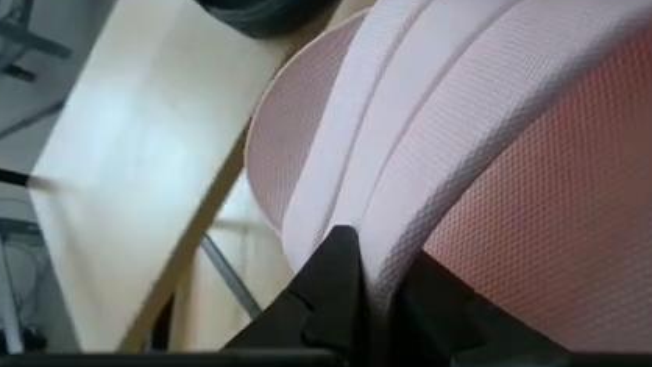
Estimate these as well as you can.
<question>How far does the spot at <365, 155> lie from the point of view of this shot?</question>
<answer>10.9cm</answer>
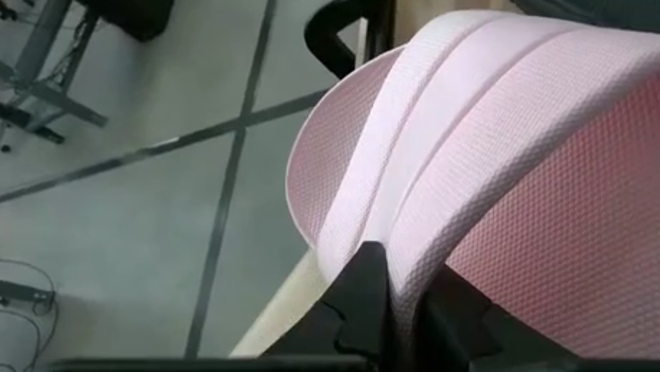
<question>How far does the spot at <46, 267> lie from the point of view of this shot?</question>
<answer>289.3cm</answer>
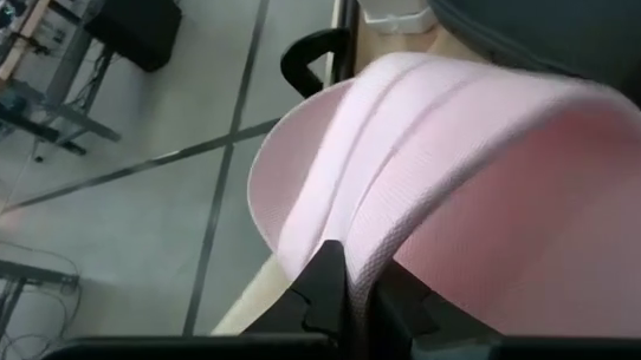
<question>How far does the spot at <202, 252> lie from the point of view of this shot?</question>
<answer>193.6cm</answer>
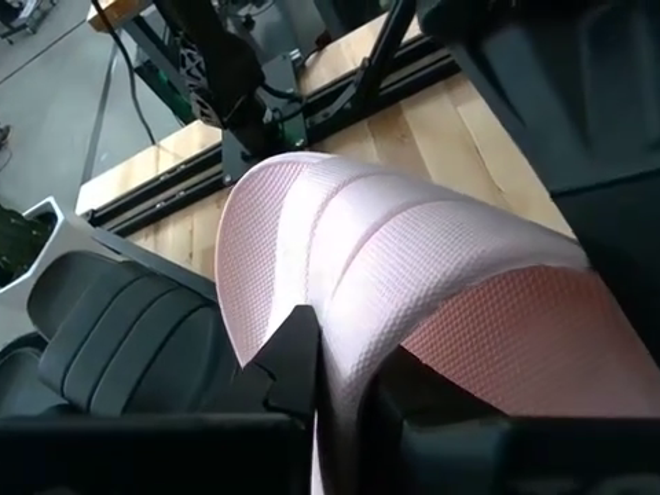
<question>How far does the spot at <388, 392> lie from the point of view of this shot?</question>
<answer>6.6cm</answer>
